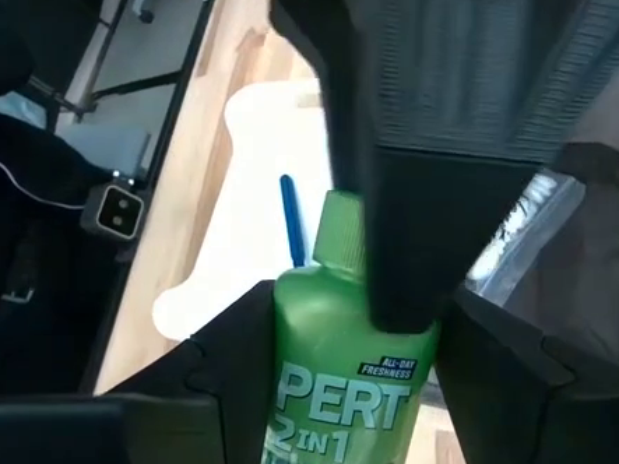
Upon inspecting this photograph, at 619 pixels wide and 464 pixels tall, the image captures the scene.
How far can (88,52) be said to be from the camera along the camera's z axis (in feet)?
8.204

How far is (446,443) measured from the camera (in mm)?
272

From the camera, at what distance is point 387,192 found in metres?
0.061

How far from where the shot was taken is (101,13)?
8.549ft

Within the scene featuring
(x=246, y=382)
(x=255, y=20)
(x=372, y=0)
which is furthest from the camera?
(x=255, y=20)

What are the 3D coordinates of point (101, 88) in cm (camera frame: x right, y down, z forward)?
(-107.2, -73.8, 234.7)

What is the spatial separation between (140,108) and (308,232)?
6.561 feet

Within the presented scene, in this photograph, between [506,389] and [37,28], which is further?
[37,28]

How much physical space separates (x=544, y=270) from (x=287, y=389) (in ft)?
0.801

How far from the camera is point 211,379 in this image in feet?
0.207

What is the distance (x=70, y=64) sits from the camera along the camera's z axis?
2426 millimetres

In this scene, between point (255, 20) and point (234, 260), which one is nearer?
point (234, 260)

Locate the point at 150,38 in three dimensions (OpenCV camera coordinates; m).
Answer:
(-0.807, -0.981, 2.303)

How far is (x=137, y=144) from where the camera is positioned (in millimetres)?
758

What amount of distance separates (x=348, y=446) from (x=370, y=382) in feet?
0.048

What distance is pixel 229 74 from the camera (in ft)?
1.638

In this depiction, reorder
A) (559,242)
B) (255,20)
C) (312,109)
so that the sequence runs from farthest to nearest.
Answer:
(255,20)
(312,109)
(559,242)

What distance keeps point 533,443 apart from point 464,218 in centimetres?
3.3

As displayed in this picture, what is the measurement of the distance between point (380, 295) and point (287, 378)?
0.028 metres

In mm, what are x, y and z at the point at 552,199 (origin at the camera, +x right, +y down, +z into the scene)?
(154, -21, 285)

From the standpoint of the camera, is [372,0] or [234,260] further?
[234,260]

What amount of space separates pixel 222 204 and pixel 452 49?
1.036 feet

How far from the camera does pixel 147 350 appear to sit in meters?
0.404
